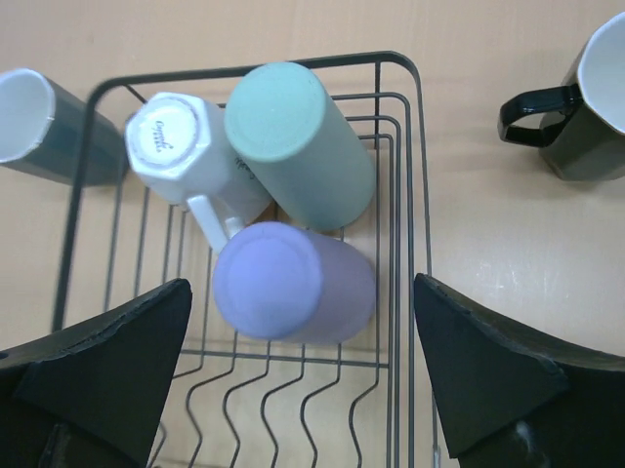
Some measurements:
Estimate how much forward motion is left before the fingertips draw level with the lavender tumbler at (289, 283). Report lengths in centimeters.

2.4 cm

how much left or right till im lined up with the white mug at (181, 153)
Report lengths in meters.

Left 0.077 m

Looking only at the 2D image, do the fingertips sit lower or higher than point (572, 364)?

Higher

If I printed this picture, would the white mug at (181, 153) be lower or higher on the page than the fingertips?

Higher

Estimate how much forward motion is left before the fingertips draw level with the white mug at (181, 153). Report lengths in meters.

0.113 m

